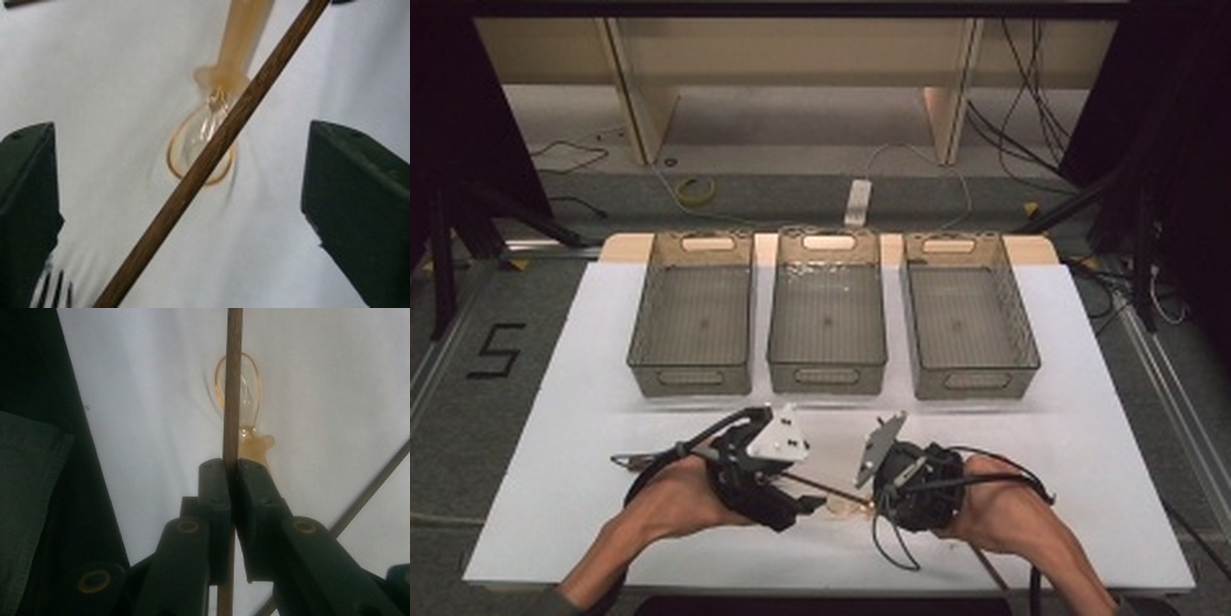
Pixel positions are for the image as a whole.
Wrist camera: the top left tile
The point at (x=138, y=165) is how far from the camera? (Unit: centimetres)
19.6 cm
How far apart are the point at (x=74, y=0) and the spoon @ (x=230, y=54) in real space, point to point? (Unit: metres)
0.088 m
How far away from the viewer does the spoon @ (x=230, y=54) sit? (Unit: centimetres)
20.6 cm
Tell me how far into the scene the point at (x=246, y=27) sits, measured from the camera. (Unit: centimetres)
20.8 cm
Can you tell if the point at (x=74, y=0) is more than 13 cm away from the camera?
yes
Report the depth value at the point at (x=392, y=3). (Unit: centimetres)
22.9 cm
